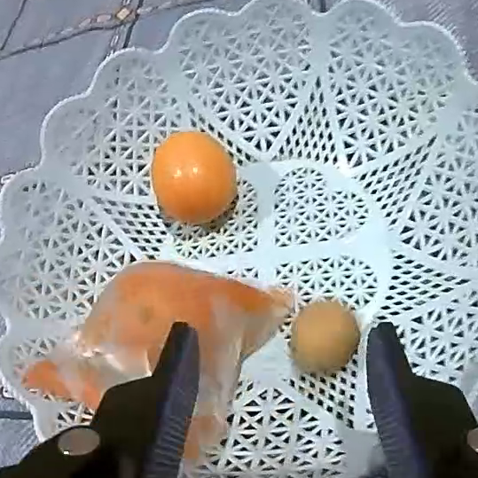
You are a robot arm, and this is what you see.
- How broad is the orange fruit at (194,176) (cm)? Tell me briefly.
- Roughly 3.8 centimetres.
- dist the small tan fruit at (325,333) to the basket at (425,117) (cm)? Tell me briefly.
- Approximately 10.1 centimetres.
- Which one's further back, the orange fruit at (194,176) or the small tan fruit at (325,333)? Tell me briefly.
- The orange fruit.
